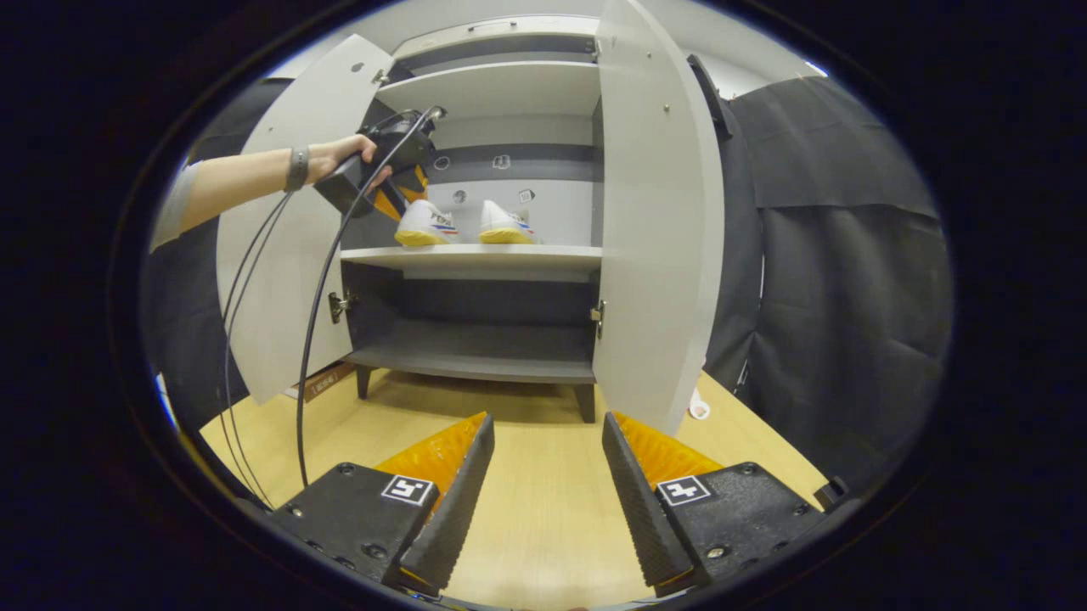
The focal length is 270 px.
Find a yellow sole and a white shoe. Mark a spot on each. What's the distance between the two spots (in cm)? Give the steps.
Yellow sole: at (499, 236), depth ≈ 36.8 cm
White shoe: at (425, 230), depth ≈ 36.1 cm
Offset in the image plane ≈ 11.6 cm
Depth offset = 36.8 - 36.1 = 0.7 cm
Distance = √(offset in the image plane² + depth offset²) = √(11.6² + 0.7²) = 11.6 cm
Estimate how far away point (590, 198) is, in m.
0.61
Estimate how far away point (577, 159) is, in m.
0.58
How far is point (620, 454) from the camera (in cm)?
10.4
